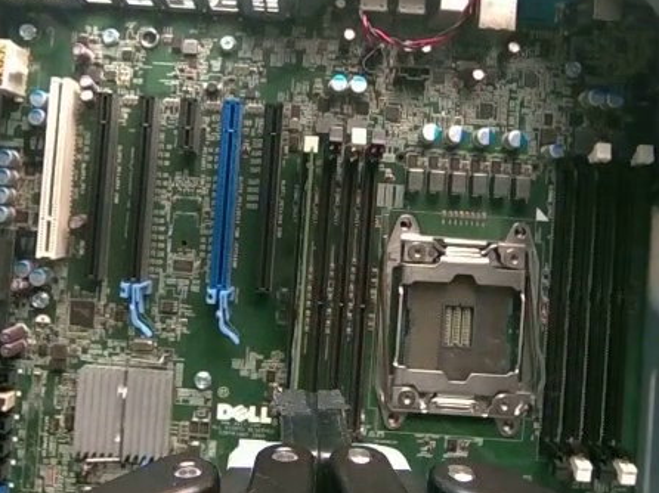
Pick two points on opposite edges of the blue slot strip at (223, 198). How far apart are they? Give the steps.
Real size ≈ 11.1 cm
Edges: (222, 335), (225, 99)
Size in pixels = sqrt((225 - 222)^2 + (335 - 99)^2) = 236 px
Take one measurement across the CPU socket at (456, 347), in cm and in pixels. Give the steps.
Real size ≈ 8.4 cm
Edges: (451, 415), (464, 240)
Size in pixels = sqrt((464 - 451)^2 + (415 - 240)^2) = 175 px
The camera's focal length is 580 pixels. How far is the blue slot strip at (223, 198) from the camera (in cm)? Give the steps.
Distance = focal length * real size / size in pixels = 580 * 11.1 / 236 = 27.3 cm
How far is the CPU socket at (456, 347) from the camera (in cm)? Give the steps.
Distance = focal length * real size / size in pixels = 580 * 8.4 / 175 = 27.8 cm
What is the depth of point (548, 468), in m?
0.280
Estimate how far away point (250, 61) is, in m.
0.289
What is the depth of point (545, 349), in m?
0.282
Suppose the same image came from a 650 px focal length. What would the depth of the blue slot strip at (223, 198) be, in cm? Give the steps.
Distance = focal length * real size / size in pixels = 650 * 11.1 / 236 = 30.6 cm
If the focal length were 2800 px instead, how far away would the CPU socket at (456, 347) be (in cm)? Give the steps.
Distance = focal length * real size / size in pixels = 2800 * 8.4 / 175 = 134.4 cm
